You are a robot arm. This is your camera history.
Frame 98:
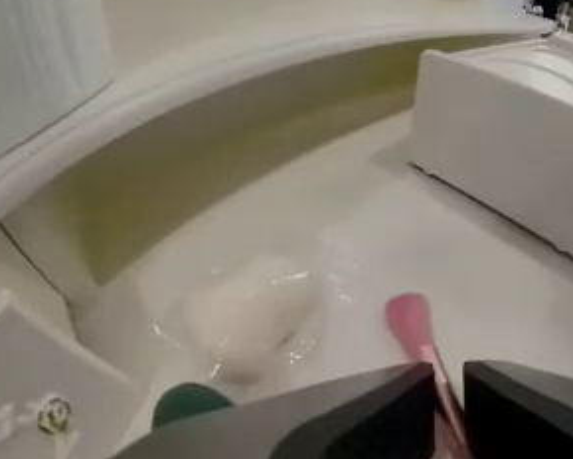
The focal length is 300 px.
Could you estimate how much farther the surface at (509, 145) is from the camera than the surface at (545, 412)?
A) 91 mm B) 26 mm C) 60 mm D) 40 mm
A)
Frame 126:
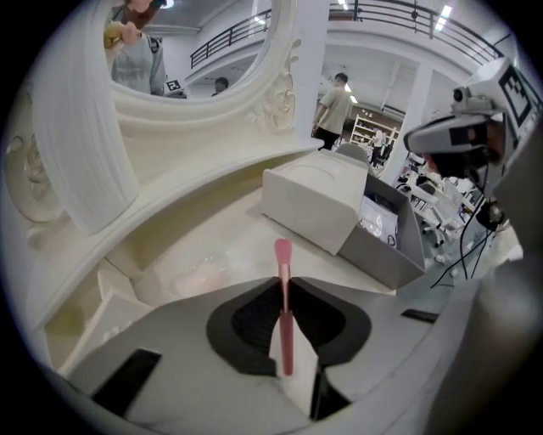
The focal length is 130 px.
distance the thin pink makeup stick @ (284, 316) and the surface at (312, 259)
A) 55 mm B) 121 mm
B)
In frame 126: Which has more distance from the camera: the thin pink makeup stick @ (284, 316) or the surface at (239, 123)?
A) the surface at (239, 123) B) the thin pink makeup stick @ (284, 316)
A)
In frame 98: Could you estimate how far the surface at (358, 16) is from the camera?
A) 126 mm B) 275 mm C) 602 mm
B)
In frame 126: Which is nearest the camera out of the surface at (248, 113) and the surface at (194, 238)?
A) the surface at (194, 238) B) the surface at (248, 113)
A)
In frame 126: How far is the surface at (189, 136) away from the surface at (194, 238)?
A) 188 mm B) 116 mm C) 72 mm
A)
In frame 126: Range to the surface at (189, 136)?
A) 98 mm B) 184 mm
B)
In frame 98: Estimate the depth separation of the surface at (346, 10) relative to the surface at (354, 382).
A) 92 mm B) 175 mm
B)
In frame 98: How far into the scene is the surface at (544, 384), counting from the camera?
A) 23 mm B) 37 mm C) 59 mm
C)
